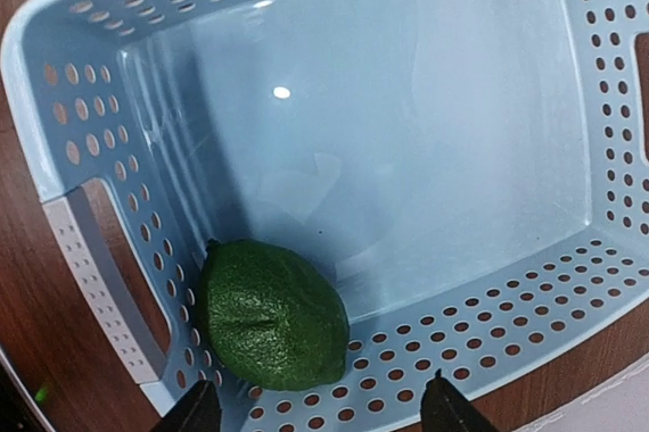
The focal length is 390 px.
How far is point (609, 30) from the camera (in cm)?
16.7
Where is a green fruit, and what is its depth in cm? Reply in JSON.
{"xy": [272, 320], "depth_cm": 15.8}
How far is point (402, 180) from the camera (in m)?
0.209
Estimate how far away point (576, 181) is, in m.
0.224
